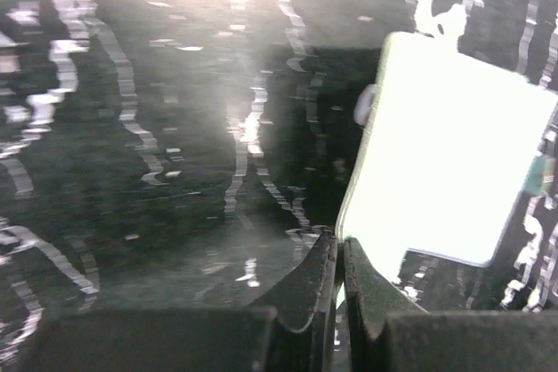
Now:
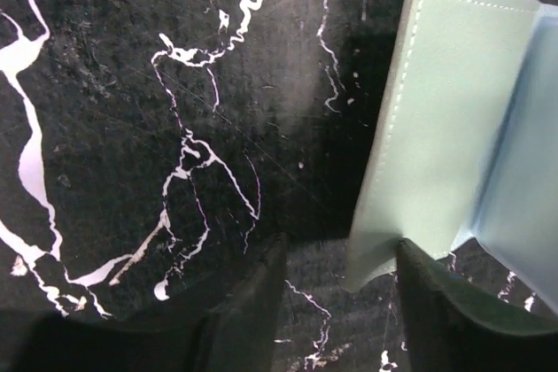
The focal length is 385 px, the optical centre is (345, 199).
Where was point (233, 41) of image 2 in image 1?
[36, 132]
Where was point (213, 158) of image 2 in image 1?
[27, 243]
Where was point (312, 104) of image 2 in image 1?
[131, 181]
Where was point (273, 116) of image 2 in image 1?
[90, 196]
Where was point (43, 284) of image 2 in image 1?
out of view
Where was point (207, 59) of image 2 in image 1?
[4, 151]
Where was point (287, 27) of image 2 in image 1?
[90, 115]
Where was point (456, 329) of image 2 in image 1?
on the gripper
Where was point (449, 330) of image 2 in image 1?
on the gripper
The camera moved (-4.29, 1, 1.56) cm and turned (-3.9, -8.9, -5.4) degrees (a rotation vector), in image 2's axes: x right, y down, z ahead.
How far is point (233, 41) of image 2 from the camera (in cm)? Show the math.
Match in image 1: (36, 132)
Lens distortion: small
Without the rotation = (36, 132) rotated by (3.9, 8.9, 5.4) degrees = (128, 89)
Disparity in x = 128 - 233 = -105 px
Pixels from centre = 128 - 345 = -217 px
Depth = (focal length · move right - pixels from centre · move ahead) / disparity = (385 · (-4.29) - (-217) · 1.56) / (-105) = (-1651.65 - (-338.52)) / (-105) = -1313.13 / (-105) = 12.5 cm
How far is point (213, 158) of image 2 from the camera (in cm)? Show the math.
Match in image 1: (27, 243)
Lens distortion: too large to triangulate
Depth by eye ≈ 13.1 cm
